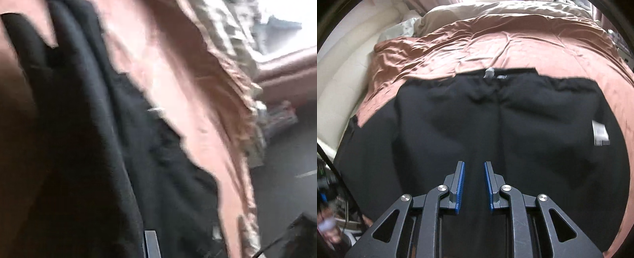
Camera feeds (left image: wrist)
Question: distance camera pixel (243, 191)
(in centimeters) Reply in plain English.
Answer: The z-distance from the camera to pixel (243, 191) is 96.4 cm.

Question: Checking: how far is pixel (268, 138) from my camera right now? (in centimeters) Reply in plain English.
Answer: Relative to the camera, pixel (268, 138) sits at a depth of 207.9 cm.

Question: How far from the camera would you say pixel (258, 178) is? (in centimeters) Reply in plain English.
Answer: The range from the camera to pixel (258, 178) is 200.3 cm.

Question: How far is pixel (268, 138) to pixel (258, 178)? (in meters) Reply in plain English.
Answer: The direct distance between pixel (268, 138) and pixel (258, 178) works out to 0.301 m.

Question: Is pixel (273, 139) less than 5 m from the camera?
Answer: yes

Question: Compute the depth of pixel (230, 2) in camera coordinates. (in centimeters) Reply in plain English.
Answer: The estimated depth of pixel (230, 2) from the camera is 169.2 cm.

